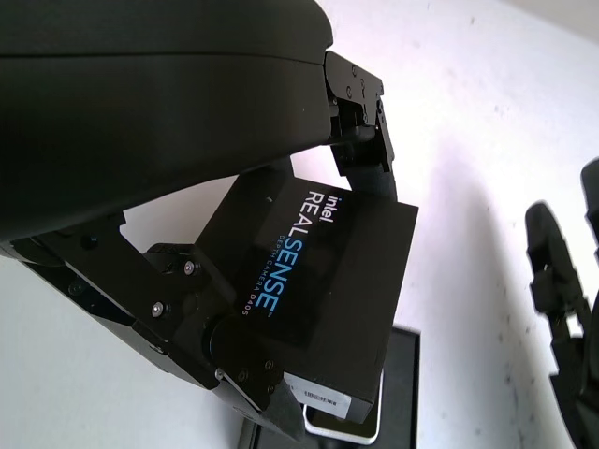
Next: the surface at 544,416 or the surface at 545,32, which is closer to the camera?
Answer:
surface at 544,416
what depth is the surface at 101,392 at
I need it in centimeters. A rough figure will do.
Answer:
20
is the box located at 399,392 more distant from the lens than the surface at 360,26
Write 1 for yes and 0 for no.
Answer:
0
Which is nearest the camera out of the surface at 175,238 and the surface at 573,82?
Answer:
surface at 175,238
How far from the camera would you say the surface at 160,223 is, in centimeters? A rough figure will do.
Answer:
25
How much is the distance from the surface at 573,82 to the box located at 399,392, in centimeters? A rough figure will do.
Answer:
53
